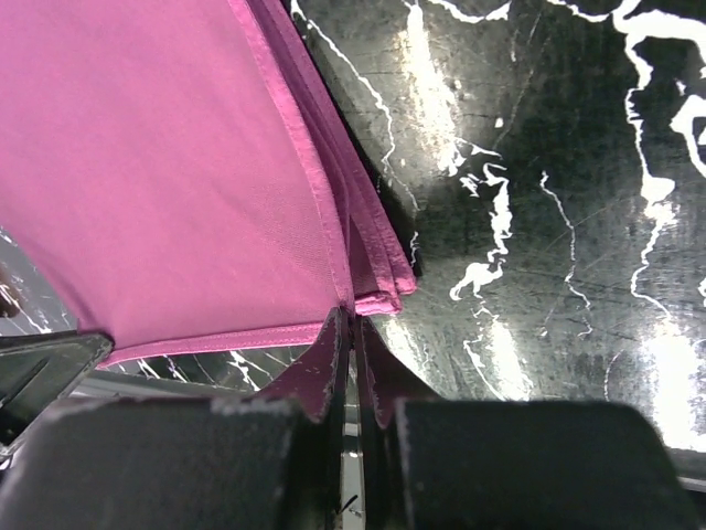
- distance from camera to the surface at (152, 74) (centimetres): 15.8
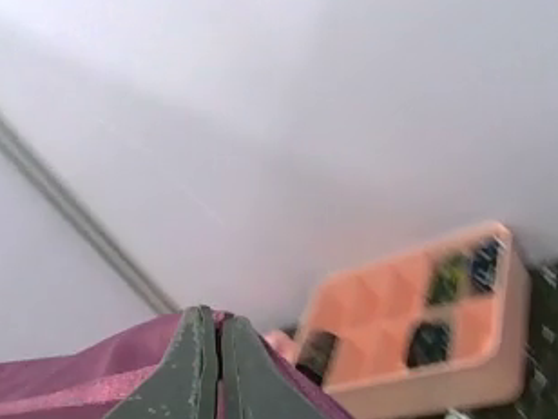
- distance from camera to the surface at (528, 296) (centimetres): 91.1
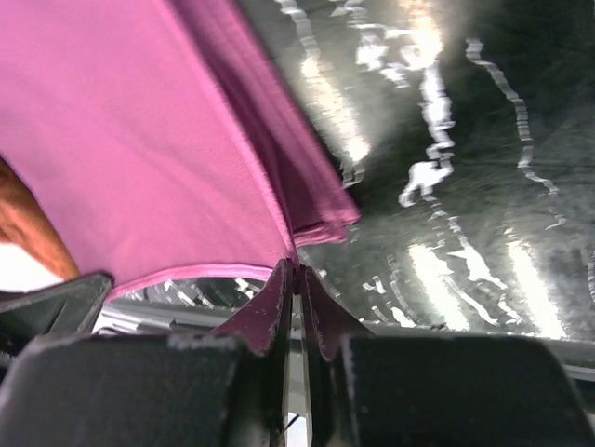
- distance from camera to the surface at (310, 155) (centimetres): 13.5
